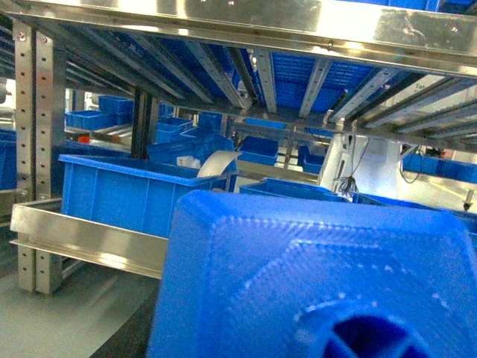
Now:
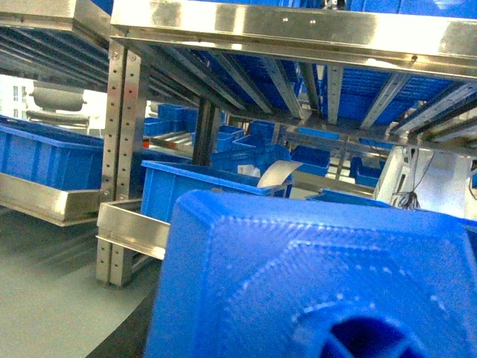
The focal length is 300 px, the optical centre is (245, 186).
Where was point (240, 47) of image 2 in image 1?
[158, 29]
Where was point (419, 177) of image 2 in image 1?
[356, 162]
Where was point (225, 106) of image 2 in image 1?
[163, 96]
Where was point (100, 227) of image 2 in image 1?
[16, 230]
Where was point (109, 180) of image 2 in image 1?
[26, 179]
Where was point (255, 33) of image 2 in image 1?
[172, 13]
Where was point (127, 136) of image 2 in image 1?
[43, 128]
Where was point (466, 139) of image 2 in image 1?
[393, 124]
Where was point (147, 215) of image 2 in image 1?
[70, 215]
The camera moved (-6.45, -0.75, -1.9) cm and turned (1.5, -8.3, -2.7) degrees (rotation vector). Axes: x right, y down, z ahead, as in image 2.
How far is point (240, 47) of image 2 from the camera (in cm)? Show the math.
Match in image 1: (158, 29)
Lens distortion: small
Without the rotation = (158, 29) rotated by (-1.5, 8.3, 2.7) degrees = (211, 40)
Shift in x = 211 − 240 = -29 px
Pixels from centre = 211 − 245 = -34 px
Depth = (focal length × move right − pixels from centre × move ahead) / shift = (300 × (-6.45) − (-34) × (-1.9)) / (-29) = (-1935 − 64.6) / (-29) = -1999.6 / (-29) = 69.0 cm
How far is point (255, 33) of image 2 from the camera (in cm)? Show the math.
Match in image 1: (172, 13)
Lens distortion: small
Without the rotation = (172, 13) rotated by (-1.5, 8.3, 2.7) degrees = (225, 25)
Shift in x = 225 − 255 = -30 px
Pixels from centre = 225 − 245 = -20 px
Depth = (focal length × move right − pixels from centre × move ahead) / shift = (300 × (-6.45) − (-20) × (-1.9)) / (-30) = (-1935 − 38) / (-30) = -1973 / (-30) = 65.8 cm
